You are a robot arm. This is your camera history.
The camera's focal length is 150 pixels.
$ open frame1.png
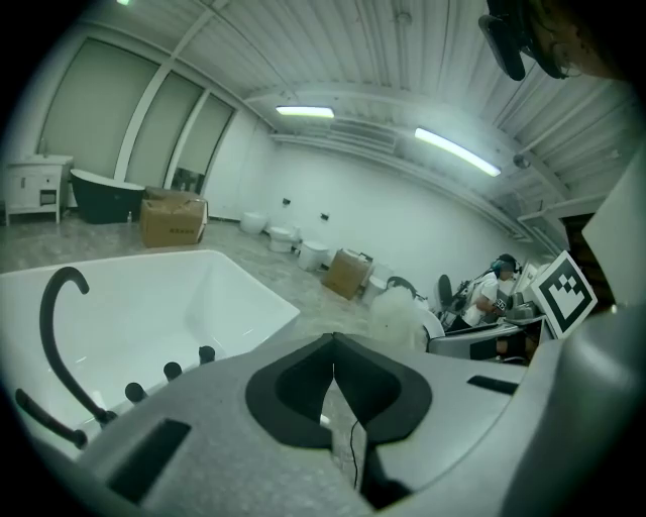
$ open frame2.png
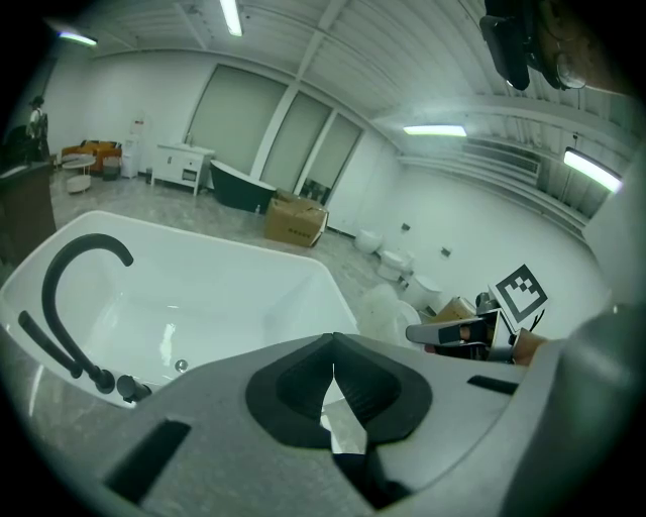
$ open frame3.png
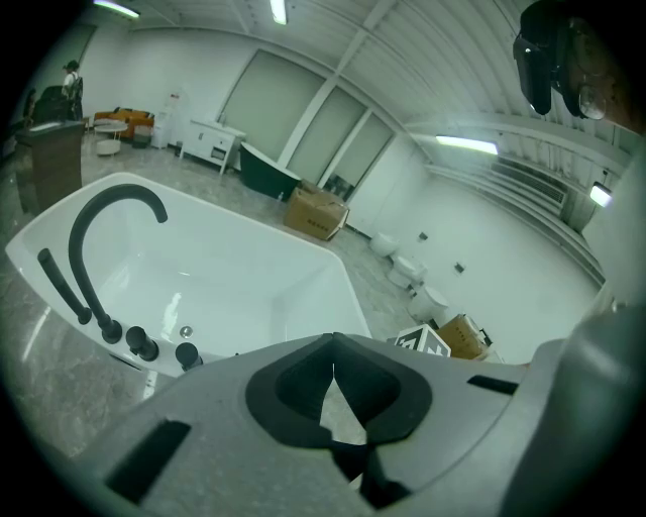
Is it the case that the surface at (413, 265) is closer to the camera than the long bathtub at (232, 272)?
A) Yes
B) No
B)
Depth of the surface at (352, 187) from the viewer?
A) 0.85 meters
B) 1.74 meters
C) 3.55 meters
C)
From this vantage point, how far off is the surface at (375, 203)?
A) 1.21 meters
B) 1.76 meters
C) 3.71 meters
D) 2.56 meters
C)
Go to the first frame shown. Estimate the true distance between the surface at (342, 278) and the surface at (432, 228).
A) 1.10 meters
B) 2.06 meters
B)
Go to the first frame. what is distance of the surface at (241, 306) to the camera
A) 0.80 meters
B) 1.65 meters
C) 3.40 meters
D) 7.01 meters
A)
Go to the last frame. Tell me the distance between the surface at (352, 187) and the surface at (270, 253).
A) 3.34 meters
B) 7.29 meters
A)
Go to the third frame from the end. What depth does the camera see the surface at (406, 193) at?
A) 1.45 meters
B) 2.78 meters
B)
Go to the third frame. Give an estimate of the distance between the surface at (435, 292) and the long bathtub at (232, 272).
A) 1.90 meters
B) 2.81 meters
B)
